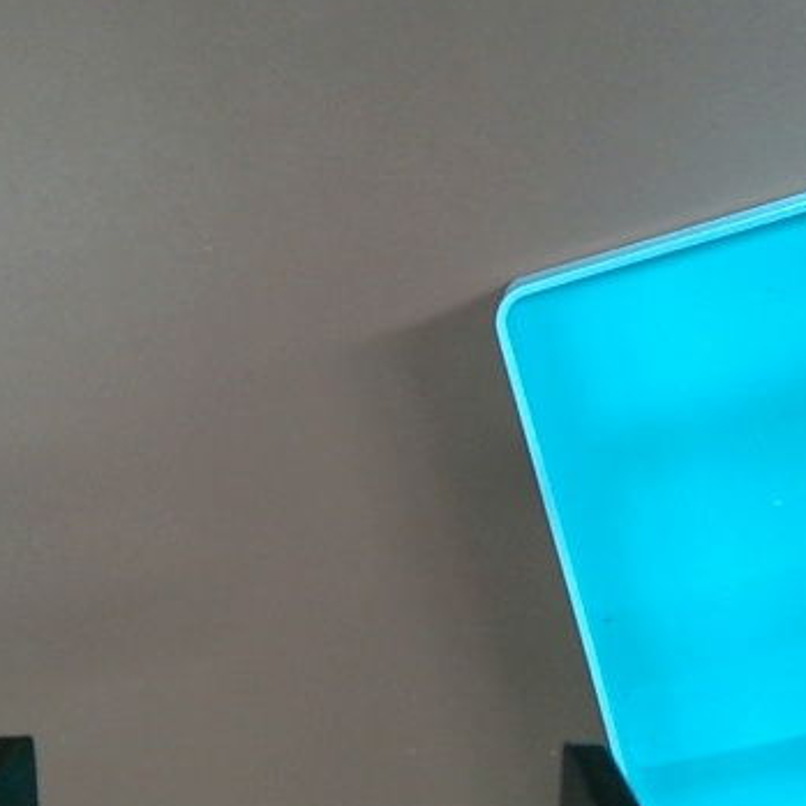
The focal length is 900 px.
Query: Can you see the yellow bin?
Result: no
Query: Where in the image can you see the bin?
Result: 777,573
